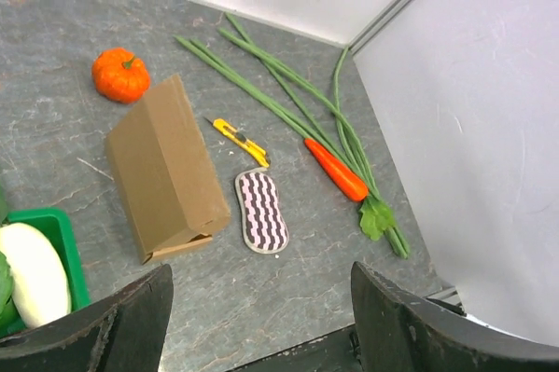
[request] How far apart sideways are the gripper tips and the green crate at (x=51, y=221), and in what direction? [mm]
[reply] 237 mm to the left
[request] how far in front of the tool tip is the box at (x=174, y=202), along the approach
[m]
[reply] 0.206 m
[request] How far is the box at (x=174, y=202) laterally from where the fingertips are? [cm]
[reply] 10.1 cm to the left
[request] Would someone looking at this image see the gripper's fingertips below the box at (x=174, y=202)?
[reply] yes
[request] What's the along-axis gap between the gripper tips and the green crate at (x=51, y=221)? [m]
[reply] 0.186 m
